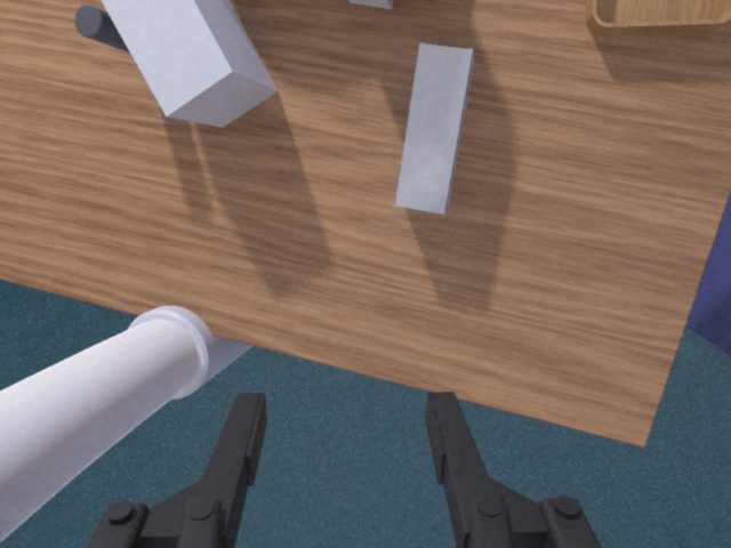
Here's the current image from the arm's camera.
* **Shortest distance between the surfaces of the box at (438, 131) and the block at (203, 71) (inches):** 4.8 inches
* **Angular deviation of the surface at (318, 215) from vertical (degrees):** 90 degrees
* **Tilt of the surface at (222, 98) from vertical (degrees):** 0 degrees
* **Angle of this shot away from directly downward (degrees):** 15 degrees
